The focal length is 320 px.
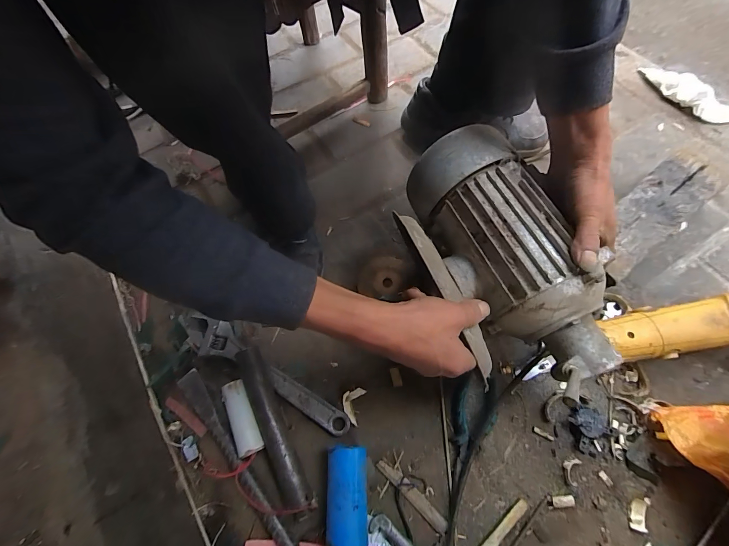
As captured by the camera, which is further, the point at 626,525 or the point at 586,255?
the point at 626,525

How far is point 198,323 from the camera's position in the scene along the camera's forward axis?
0.515 meters

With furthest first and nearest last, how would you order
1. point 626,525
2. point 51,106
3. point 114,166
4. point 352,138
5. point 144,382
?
point 352,138 → point 144,382 → point 626,525 → point 114,166 → point 51,106

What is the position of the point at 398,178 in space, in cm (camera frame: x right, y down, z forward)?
(6.5, -18.3, 62.2)

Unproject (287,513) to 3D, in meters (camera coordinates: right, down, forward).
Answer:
(-0.094, 0.296, 0.396)

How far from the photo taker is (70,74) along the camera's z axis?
18.7cm

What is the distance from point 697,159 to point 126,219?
0.784 metres

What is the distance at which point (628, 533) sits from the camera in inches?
15.26

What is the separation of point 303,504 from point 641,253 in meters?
0.569

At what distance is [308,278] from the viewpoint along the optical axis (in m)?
0.263

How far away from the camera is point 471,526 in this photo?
39.9 cm

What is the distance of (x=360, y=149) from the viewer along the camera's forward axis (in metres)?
0.660

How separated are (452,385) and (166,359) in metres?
0.437

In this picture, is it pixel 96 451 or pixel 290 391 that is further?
pixel 290 391

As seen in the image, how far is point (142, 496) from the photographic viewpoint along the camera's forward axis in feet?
1.207

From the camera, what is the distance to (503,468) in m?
0.420

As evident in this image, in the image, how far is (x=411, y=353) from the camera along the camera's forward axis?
0.271 m

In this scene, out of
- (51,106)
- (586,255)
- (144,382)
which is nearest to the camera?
(51,106)

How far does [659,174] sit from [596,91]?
0.323 meters

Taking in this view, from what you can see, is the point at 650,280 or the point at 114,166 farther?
the point at 650,280

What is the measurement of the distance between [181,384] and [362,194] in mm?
439

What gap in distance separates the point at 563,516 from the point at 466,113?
0.628m

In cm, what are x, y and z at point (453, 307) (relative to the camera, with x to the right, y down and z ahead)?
(8.0, 3.1, 28.7)
